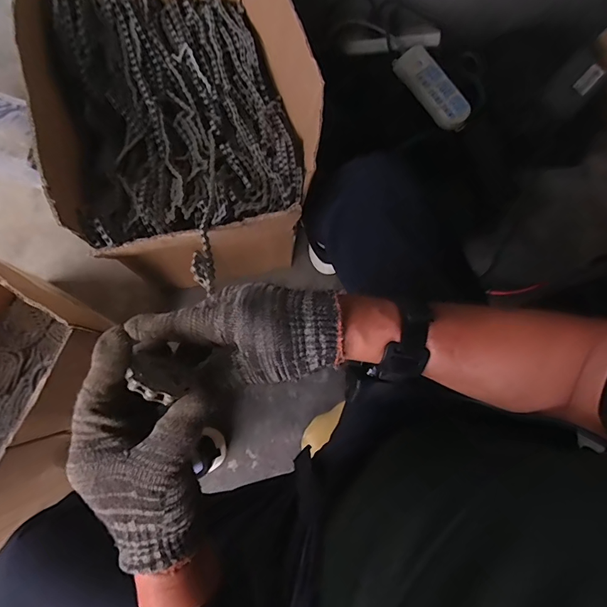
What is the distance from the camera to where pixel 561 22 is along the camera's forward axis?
3.084ft

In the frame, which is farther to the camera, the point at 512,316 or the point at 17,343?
the point at 17,343

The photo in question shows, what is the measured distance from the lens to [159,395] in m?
0.282

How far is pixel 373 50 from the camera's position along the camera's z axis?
34.10 inches

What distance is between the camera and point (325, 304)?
33.5 cm

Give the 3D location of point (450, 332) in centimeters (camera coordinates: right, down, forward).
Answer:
(11.6, 2.3, 33.0)

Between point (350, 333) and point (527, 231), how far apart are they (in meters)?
0.808

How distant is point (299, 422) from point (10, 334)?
59.5 centimetres

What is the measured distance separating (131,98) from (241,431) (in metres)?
0.653

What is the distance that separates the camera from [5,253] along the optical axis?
909 millimetres

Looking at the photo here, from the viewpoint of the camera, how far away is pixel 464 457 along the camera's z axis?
353 mm

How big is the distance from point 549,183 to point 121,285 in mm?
1009

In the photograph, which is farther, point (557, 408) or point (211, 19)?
point (211, 19)

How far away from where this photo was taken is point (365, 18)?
2.780 feet

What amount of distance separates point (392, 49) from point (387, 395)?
0.793m

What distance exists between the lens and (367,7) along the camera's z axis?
2.740 feet

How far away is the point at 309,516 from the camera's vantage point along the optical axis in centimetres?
41.7

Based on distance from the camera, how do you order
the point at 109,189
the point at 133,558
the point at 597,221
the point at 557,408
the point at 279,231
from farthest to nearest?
the point at 597,221, the point at 279,231, the point at 109,189, the point at 557,408, the point at 133,558

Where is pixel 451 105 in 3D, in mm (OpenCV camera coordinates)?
(302, -405, 857)

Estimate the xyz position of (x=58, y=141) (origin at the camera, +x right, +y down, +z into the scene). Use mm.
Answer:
(-352, -232, 596)

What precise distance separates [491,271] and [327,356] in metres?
0.765

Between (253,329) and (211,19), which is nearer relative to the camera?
(253,329)

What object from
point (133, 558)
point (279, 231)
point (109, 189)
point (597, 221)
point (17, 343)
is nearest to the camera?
point (133, 558)
